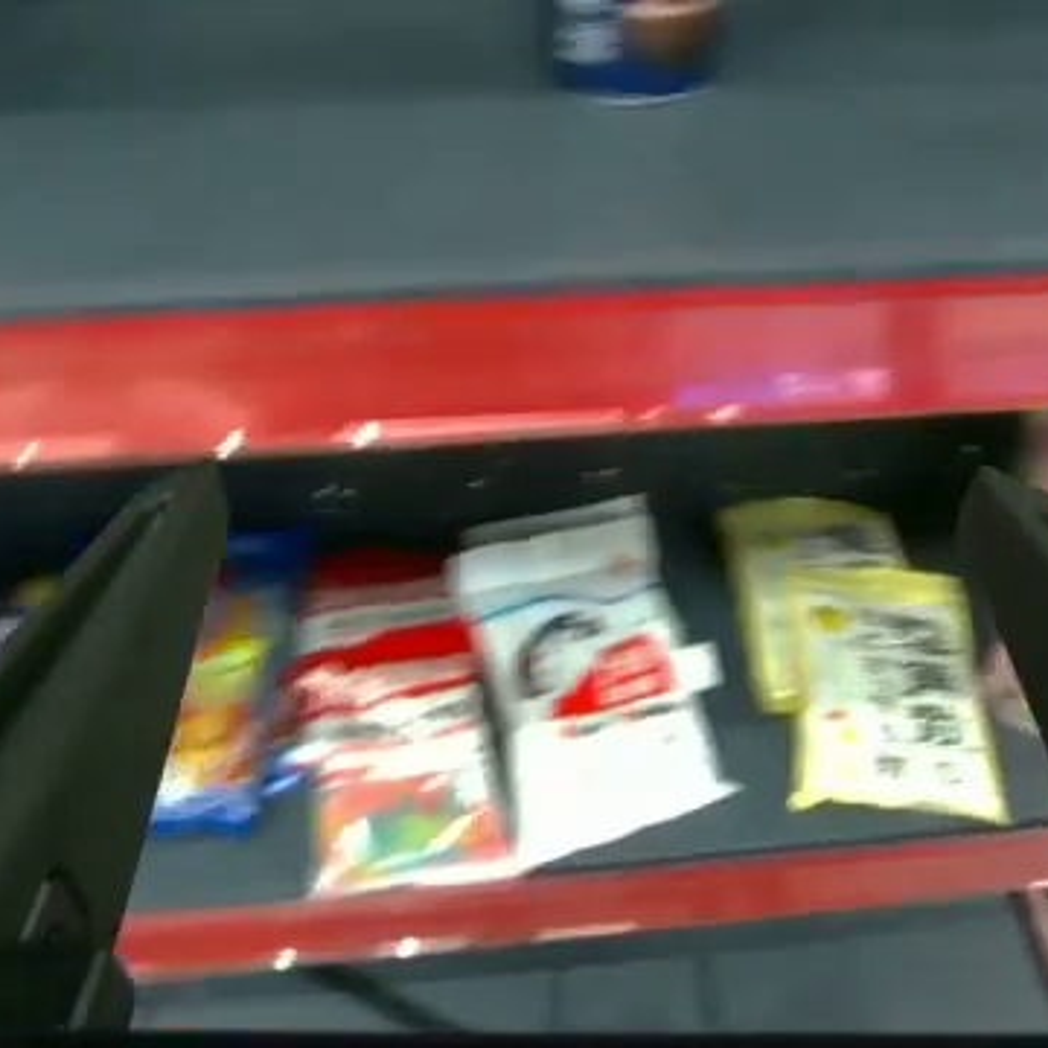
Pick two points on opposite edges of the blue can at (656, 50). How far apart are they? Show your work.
Real size ~ 6.5 cm
Opposite edges: (551, 50), (720, 50)
Size in pixels = 720 - 551 = 169 px
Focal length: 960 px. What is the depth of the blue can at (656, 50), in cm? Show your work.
Distance = focal length * real size / size in pixels = 960 * 6.5 / 169 = 36.9 cm
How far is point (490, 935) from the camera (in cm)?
59.5
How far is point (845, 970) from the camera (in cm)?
92.1
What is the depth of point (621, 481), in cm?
74.6
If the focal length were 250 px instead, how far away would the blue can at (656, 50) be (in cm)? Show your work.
Distance = focal length * real size / size in pixels = 250 * 6.5 / 169 = 9.6 cm
